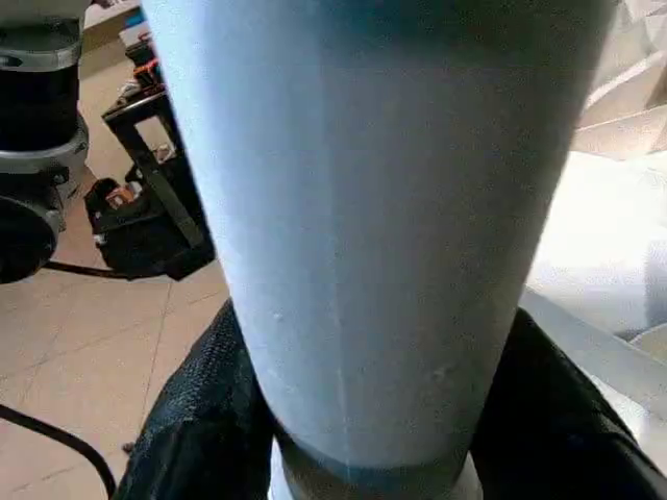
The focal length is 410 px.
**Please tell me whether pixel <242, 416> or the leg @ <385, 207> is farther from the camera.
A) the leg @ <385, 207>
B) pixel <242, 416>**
B

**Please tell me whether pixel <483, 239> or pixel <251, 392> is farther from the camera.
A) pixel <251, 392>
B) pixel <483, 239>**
A

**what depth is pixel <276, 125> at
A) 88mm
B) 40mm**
B

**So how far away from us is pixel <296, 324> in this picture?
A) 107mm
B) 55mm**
B

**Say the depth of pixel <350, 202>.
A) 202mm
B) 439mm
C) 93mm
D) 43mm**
D

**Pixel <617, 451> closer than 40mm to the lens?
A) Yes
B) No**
B

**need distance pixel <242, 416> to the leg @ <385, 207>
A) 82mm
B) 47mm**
B

